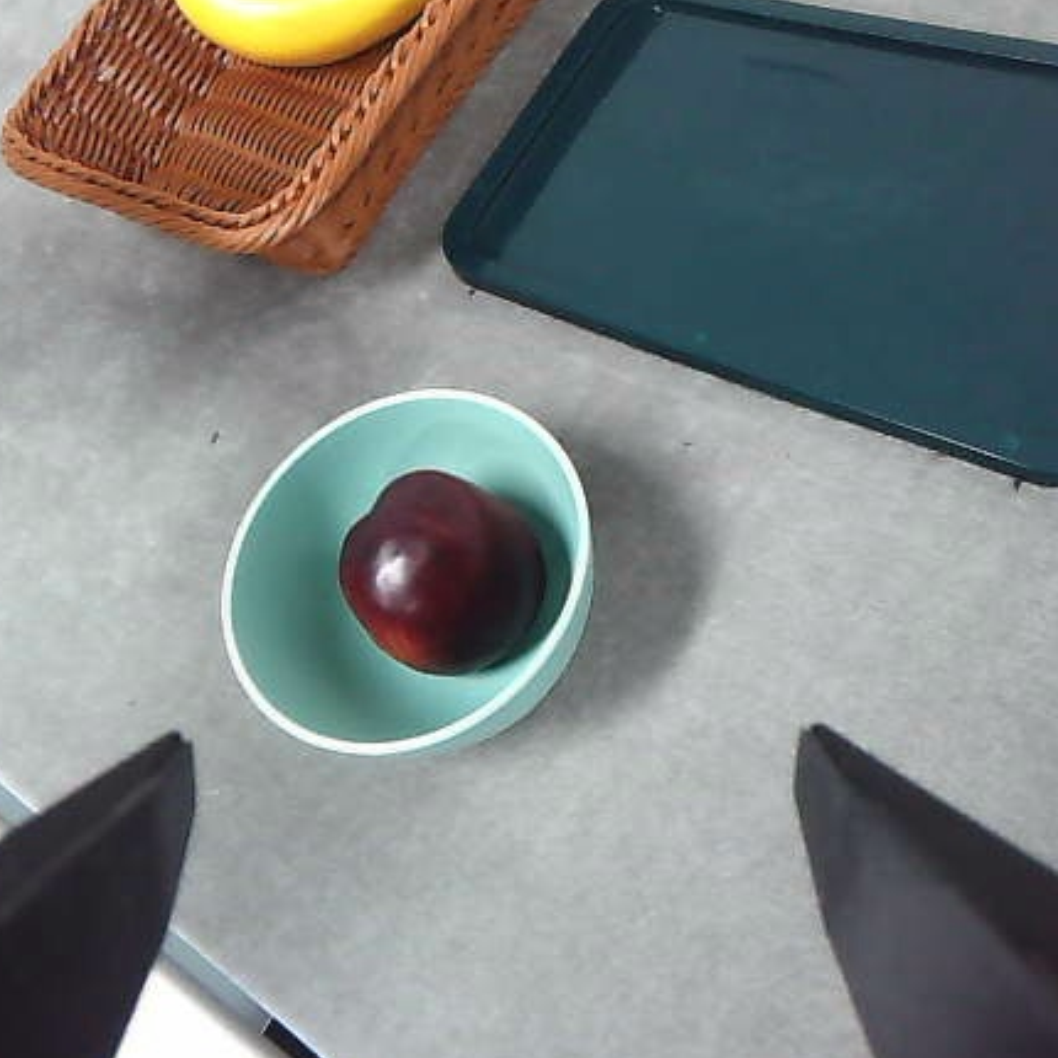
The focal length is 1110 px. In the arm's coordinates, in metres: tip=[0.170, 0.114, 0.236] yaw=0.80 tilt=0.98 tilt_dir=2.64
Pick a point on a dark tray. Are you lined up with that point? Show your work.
Dark tray: pixel (953, 242)
Spot straight below the gripper: (791, 1012)
Error right in the image ≈ 0.088 m
Error up in the image ≈ 0.234 m
Image right, in the arm's axes = (cos(yaw), sin(yaw)) = (cos(0.80), sin(0.80)) = (0.697, 0.717)
Image up, in the arm's axes = (-sin(yaw), cos(yaw)) = (-0.717, 0.697)
Move = error right × image right + error up × image up = 0.088 × (0.697, 0.717) + 0.234 × (-0.717, 0.697) = (-0.106, 0.226) m
Goal = tip + move = (0.170, 0.114) + (-0.106, 0.226) = (0.064, 0.340) m
Length of the move = √((-0.106)² + 0.226²) = 0.250 m
Lined up (within 0.02 m)? 0.250 ≥ 0.02, so no
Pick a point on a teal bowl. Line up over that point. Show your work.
Teal bowl: pixel (308, 663)
Spot straight below the gripper: (791, 1012)
Error right in the image ≈ -0.134 m
Error up in the image ≈ 0.103 m
Image right, in the arm's axes = (cos(yaw), sin(yaw)) = (cos(0.80), sin(0.80)) = (0.697, 0.717)
Image up, in the arm's axes = (-sin(yaw), cos(yaw)) = (-0.717, 0.697)
Move = error right × image right + error up × image up = -0.134 × (0.697, 0.717) + 0.103 × (-0.717, 0.697) = (-0.167, -0.024) m
Goal = tip + move = (0.170, 0.114) + (-0.167, -0.024) = (0.003, 0.090) m
Length of the move = √((-0.167)² + (-0.024)²) = 0.169 m
Already lined up (within 0.02 m)? 0.169 ≥ 0.02, so no
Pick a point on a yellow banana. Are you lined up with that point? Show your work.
Yellow banana: pixel (313, 15)
Spot straight below the gripper: (791, 1012)
Error right in the image ≈ -0.143 m
Error up in the image ≈ 0.397 m
Image right, in the arm's axes = (cos(yaw), sin(yaw)) = (cos(0.80), sin(0.80)) = (0.697, 0.717)
Image up, in the arm's axes = (-sin(yaw), cos(yaw)) = (-0.717, 0.697)
Move = error right × image right + error up × image up = -0.143 × (0.697, 0.717) + 0.397 × (-0.717, 0.697) = (-0.384, 0.174) m
Goal = tip + move = (0.170, 0.114) + (-0.384, 0.174) = (-0.214, 0.288) m
Length of the move = √((-0.384)² + 0.174²) = 0.422 m
Lined up (within 0.02 m)? 0.422 ≥ 0.02, so no
